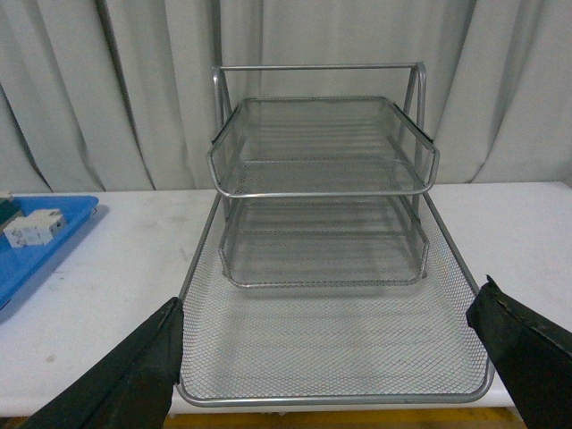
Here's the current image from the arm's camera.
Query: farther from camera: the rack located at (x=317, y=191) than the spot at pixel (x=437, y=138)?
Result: Nope.
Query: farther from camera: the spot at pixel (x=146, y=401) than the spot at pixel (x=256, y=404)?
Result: Nope.
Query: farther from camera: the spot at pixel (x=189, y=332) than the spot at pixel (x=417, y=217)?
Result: Nope.
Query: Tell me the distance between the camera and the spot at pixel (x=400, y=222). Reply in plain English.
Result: Its depth is about 0.610m.
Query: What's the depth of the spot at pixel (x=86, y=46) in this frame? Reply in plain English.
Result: Approximately 0.572m.
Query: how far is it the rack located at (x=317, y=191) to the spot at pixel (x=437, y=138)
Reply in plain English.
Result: Just about 0.401m.
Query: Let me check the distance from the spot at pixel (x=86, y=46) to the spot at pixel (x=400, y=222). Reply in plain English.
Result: Somewhere around 0.596m.
